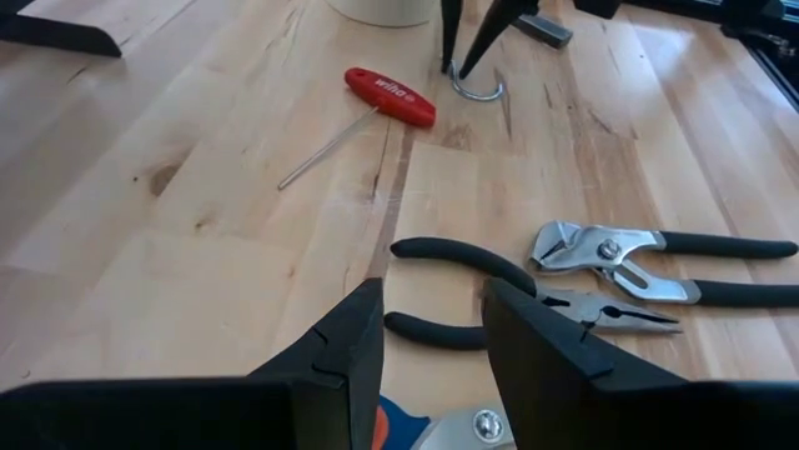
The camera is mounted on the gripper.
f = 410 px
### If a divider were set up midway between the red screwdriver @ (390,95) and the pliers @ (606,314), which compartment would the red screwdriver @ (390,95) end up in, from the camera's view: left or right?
left

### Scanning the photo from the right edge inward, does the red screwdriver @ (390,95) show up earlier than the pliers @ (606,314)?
no

